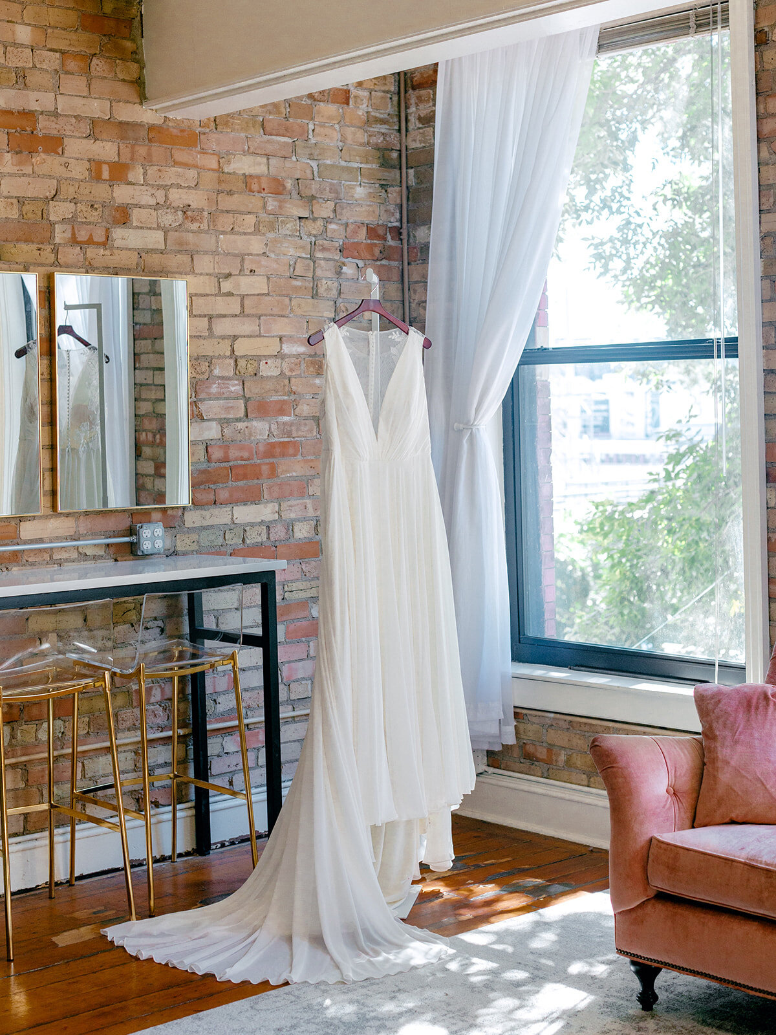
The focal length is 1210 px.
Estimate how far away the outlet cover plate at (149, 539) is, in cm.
404.3
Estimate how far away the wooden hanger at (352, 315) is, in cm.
352.5
